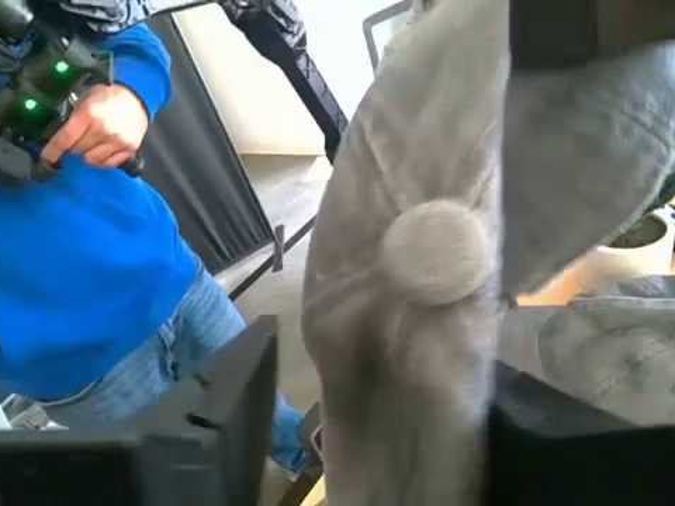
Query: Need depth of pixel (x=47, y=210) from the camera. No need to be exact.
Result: 581 millimetres
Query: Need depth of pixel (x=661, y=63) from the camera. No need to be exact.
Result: 108 millimetres
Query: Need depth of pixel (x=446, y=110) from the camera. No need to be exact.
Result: 74 millimetres
